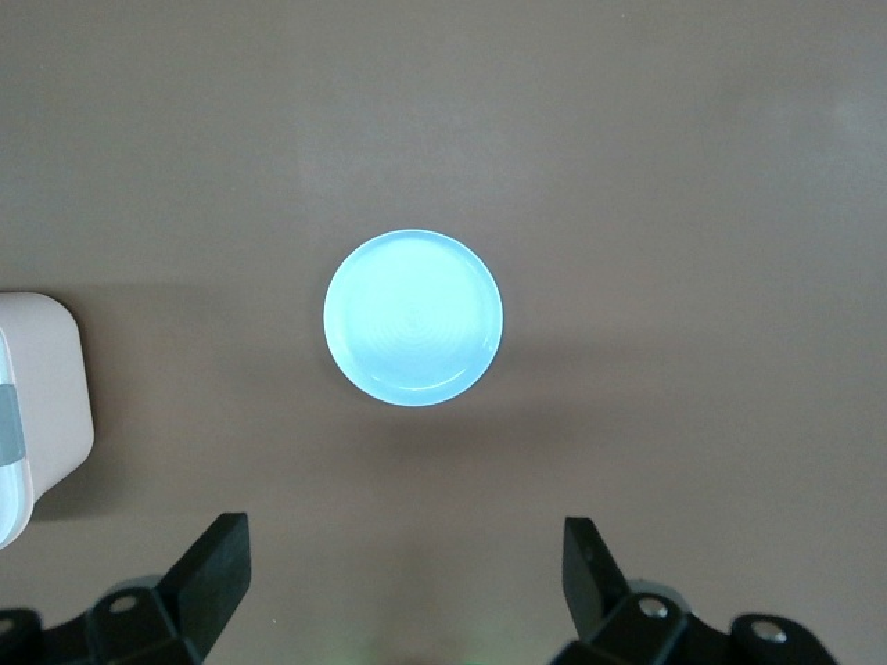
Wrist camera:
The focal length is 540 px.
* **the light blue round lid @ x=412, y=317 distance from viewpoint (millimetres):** 570
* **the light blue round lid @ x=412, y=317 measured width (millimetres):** 184
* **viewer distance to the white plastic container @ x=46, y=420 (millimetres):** 481
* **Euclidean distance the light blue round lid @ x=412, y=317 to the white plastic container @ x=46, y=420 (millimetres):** 351
